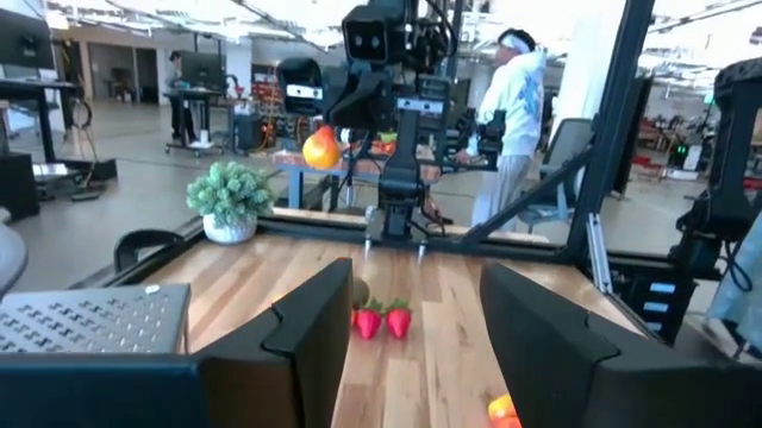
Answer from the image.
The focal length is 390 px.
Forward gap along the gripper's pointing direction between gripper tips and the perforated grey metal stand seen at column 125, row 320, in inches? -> 4 inches
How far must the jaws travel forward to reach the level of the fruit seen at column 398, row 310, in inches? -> 13 inches
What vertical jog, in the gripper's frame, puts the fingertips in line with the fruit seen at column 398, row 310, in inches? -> 9 inches down
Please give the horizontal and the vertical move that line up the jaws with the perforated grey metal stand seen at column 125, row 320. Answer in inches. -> 7 inches left, 4 inches down
